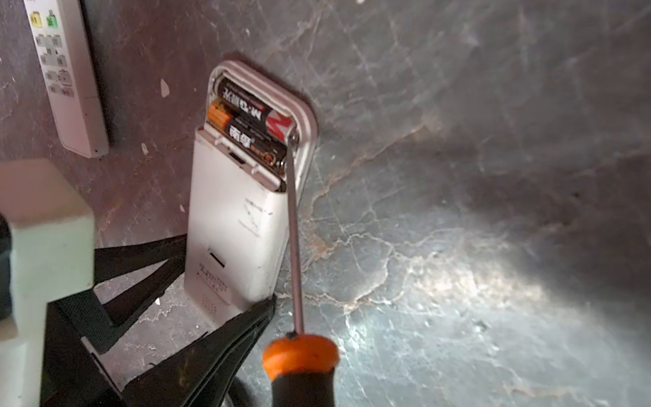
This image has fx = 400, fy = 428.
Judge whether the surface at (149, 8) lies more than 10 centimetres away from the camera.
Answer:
yep
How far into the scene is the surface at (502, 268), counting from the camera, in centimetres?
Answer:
12.0 centimetres
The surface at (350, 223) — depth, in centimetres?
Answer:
15.3 centimetres
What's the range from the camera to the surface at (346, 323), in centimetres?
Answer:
16.9 centimetres
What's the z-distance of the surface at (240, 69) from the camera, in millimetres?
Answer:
160 millimetres
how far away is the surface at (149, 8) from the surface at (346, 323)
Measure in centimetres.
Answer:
17.0 centimetres
